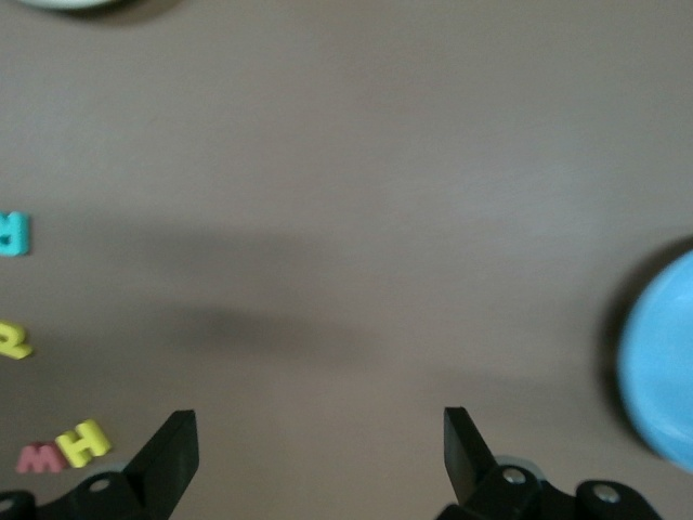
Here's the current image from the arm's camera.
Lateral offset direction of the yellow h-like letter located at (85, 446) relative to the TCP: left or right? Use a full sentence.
From the hand's current position, the yellow h-like letter located at (85, 446) is to the left.
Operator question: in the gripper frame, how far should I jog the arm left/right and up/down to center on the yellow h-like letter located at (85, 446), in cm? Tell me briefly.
Go 20.9 centimeters left and 11.7 centimeters down.
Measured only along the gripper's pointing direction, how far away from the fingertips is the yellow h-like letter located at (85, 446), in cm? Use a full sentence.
The forward distance from the fingertips along the gripper's pointing direction to the yellow h-like letter located at (85, 446) is 17.5 centimeters.
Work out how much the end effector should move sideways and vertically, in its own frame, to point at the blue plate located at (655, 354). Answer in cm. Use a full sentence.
It's 25.9 centimeters right and 3.4 centimeters down in the gripper's frame.
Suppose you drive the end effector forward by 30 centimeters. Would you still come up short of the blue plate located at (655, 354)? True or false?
False.
